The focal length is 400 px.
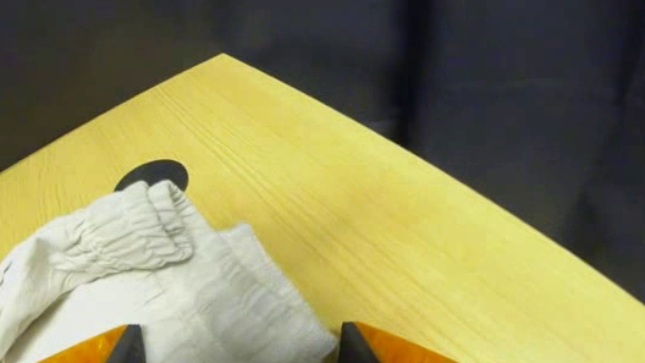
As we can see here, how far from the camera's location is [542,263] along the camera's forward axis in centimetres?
16.3

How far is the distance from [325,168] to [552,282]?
0.15m

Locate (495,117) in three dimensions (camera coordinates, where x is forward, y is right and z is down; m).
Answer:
(0.442, 0.215, -0.083)

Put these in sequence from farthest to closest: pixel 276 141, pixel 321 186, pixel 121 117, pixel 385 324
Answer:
pixel 121 117
pixel 276 141
pixel 321 186
pixel 385 324

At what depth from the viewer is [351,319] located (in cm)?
16.0

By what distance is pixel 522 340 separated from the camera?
13.9 centimetres

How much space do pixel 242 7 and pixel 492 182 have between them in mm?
407

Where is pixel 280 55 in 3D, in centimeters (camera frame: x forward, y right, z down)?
(38.9, -4.0, -14.9)

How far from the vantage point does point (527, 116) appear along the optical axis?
432mm

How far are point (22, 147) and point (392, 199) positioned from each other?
0.31 meters

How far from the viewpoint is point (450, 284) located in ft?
0.54

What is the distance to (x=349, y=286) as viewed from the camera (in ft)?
0.56

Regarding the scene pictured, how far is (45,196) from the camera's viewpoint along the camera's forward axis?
9.50 inches

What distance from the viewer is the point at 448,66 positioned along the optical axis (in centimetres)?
41.2

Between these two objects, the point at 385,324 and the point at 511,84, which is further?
the point at 511,84

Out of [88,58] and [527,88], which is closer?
[88,58]

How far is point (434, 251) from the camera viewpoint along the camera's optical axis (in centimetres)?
18.0

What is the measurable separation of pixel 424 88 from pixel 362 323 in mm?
368

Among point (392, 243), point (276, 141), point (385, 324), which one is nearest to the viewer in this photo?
point (385, 324)

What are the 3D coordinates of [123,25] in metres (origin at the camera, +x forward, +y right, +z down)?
(0.265, -0.156, -0.146)

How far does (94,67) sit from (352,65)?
27.0cm

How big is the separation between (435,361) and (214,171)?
182 mm

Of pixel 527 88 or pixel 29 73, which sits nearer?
pixel 29 73
